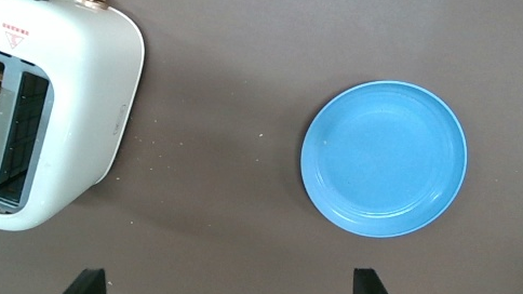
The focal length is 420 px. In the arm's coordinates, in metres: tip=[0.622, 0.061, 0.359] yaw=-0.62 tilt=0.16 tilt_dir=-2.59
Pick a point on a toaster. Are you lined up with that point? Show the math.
Toaster: pixel (65, 54)
Where the gripper would land: (267, 98)
Error right in the picture ~ -0.168 m
Error up in the picture ~ 0.072 m
Picture right, in the arm's axes = (cos(yaw), sin(yaw)) = (cos(-0.62), sin(-0.62)) = (0.814, -0.581)
Picture up, in the arm's axes = (-sin(yaw), cos(yaw)) = (0.581, 0.814)
Move = error right * picture right + error up * picture up = -0.168 * (0.814, -0.581) + 0.072 * (0.581, 0.814) = (-0.095, 0.156) m
New position = tip + move = (0.622, 0.061) + (-0.095, 0.156) = (0.527, 0.217) m
Length of the move = sqrt((-0.095)**2 + 0.156**2) = 0.183 m
Lined up (within 0.02 m)? 0.183 >= 0.02, so no
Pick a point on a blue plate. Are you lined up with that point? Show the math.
Blue plate: pixel (385, 149)
Where the gripper would land: (267, 98)
Error right in the picture ~ 0.147 m
Error up in the picture ~ -0.066 m
Picture right, in the arm's axes = (cos(yaw), sin(yaw)) = (cos(-0.62), sin(-0.62)) = (0.814, -0.581)
Picture up, in the arm's axes = (-sin(yaw), cos(yaw)) = (0.581, 0.814)
Move = error right * picture right + error up * picture up = 0.147 * (0.814, -0.581) + (-0.066) * (0.581, 0.814) = (0.081, -0.139) m
New position = tip + move = (0.622, 0.061) + (0.081, -0.139) = (0.703, -0.078) m
Length of the move = sqrt(0.081**2 + (-0.139)**2) = 0.161 m
Lined up (within 0.02 m)? 0.161 >= 0.02, so no
